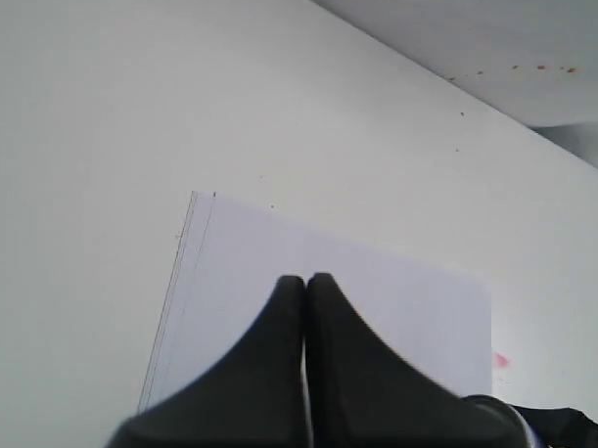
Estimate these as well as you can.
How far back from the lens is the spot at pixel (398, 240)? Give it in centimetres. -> approx. 46.2 centimetres
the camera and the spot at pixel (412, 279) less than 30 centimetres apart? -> no
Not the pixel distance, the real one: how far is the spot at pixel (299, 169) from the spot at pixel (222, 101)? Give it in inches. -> approx. 3.5 inches
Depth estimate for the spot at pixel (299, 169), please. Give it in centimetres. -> approx. 42.5 centimetres
